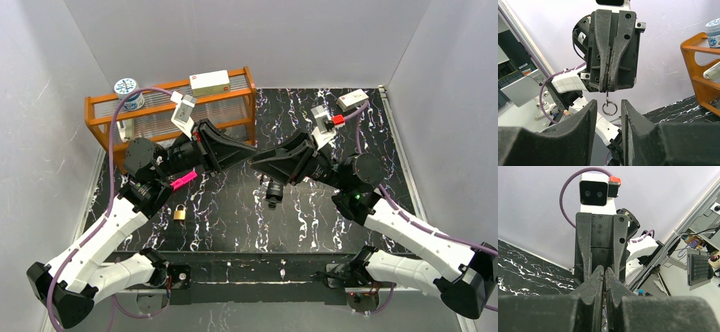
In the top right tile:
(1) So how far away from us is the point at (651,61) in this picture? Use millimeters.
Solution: approx. 735 millimeters
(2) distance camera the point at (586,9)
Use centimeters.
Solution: approx. 66 centimeters
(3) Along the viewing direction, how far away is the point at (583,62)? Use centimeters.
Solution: approx. 75 centimeters
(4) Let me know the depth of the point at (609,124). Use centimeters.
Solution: approx. 53 centimeters
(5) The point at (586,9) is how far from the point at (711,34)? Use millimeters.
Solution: approx. 491 millimeters
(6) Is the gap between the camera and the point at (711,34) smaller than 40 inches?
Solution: yes
